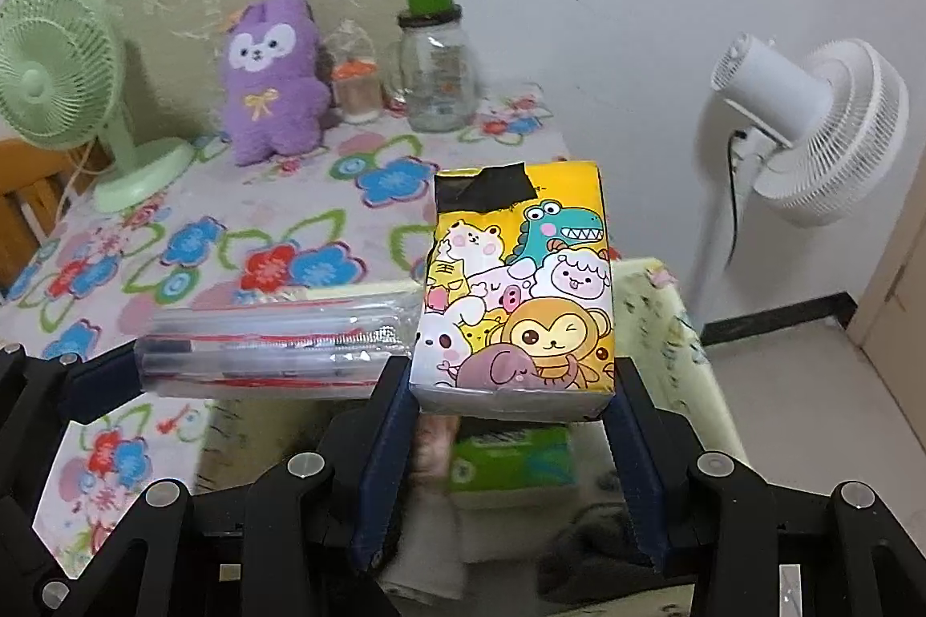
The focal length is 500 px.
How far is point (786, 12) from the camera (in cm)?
63.7
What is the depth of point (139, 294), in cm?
36.4
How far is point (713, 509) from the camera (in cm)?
6.8
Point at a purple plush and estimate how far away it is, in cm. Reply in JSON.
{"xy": [274, 106], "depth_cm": 51.0}
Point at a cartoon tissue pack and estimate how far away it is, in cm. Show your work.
Position in the image: (515, 334)
Endpoints: (426, 290), (611, 290)
Span in pixels = 611 - 426 = 185 px
Actual span ~ 4.6 cm
Depth = focal length * actual span / span in pixels = 500 * 4.6 / 185 = 12.4 cm
